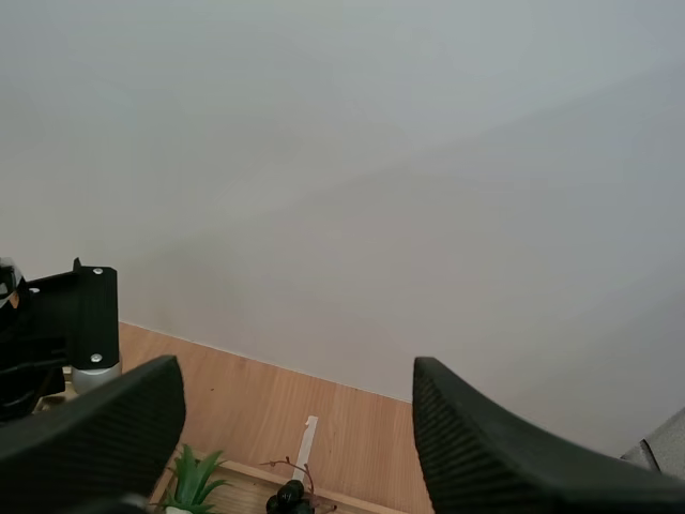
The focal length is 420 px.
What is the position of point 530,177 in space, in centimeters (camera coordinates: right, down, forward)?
(15.8, -7.2, 35.2)

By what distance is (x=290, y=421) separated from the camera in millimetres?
504

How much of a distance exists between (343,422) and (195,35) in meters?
0.44

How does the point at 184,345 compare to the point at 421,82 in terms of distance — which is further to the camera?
the point at 184,345

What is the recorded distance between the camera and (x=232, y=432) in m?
0.48

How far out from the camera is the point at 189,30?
327 millimetres

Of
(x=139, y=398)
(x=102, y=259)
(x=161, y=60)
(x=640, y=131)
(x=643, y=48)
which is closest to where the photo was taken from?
(x=139, y=398)

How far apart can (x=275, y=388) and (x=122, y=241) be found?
0.26 m

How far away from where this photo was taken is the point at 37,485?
0.210 ft

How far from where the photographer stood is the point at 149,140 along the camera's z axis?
39.2 cm

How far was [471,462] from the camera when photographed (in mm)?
73

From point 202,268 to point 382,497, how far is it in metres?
0.33

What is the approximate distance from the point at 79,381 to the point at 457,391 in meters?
0.28

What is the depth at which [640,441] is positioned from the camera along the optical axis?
53.5 cm

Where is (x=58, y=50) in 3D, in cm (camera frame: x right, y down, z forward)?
(-24.7, -18.1, 35.4)

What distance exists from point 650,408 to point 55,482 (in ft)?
2.01

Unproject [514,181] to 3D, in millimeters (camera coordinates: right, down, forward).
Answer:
(146, -69, 357)

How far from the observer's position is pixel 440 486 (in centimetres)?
8.8

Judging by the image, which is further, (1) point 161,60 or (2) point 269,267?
(2) point 269,267

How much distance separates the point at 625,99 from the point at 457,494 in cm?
33.8

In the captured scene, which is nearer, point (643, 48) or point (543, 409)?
point (643, 48)

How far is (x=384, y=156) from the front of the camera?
363mm

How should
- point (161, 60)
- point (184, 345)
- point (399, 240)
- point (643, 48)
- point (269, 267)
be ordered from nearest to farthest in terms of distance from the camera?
point (643, 48) < point (161, 60) < point (399, 240) < point (269, 267) < point (184, 345)
